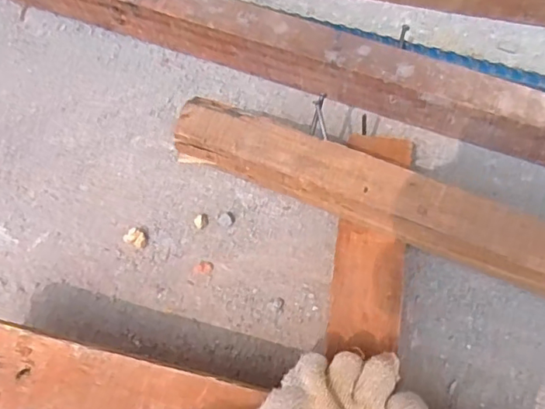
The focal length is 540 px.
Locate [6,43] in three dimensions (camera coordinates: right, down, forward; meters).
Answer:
(-0.265, -0.162, 0.568)

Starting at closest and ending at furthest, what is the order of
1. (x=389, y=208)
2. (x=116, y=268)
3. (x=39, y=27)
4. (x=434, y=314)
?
(x=389, y=208)
(x=434, y=314)
(x=116, y=268)
(x=39, y=27)

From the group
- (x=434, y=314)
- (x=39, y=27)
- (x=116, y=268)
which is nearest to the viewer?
(x=434, y=314)

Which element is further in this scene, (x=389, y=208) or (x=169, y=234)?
(x=169, y=234)

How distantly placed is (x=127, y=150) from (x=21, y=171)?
0.099 meters

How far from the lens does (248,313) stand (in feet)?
1.522

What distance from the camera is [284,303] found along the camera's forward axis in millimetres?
461

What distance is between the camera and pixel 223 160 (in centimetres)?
42.5

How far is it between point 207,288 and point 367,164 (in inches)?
7.12

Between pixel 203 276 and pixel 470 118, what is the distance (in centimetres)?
26.4

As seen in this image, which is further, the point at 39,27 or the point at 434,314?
the point at 39,27

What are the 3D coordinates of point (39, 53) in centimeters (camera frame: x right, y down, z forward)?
(-23.2, -15.2, 56.5)

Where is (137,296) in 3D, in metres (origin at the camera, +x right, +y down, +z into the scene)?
(-0.113, 0.077, 0.481)

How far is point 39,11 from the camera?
577 millimetres

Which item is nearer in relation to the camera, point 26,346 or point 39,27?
point 26,346

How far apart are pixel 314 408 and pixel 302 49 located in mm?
284

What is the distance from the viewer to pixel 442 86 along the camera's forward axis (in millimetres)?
436

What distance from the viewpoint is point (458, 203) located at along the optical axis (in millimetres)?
373

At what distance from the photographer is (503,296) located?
44.4 centimetres

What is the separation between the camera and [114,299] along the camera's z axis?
48.1cm

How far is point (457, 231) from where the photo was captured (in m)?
0.369

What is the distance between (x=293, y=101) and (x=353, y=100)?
0.192ft

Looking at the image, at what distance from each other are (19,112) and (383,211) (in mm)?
373
